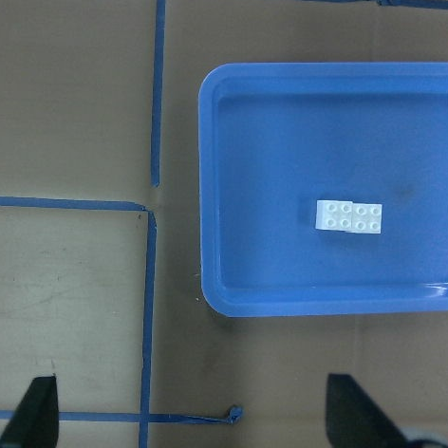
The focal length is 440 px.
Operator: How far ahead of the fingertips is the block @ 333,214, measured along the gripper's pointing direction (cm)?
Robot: approx. 32.3cm
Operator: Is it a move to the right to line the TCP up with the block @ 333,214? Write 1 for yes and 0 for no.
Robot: 1
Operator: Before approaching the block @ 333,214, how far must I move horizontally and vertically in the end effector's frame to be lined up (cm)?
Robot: right 17.3cm, then up 2.9cm
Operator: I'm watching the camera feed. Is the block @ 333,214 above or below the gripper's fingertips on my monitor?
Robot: above
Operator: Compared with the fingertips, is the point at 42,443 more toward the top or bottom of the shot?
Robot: bottom
